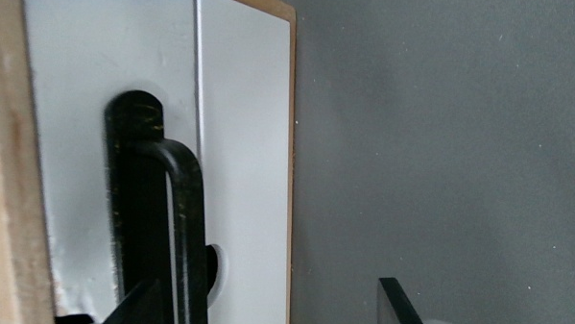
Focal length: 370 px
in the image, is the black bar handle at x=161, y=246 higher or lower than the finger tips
higher
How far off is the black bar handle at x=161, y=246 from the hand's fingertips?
0.059 m
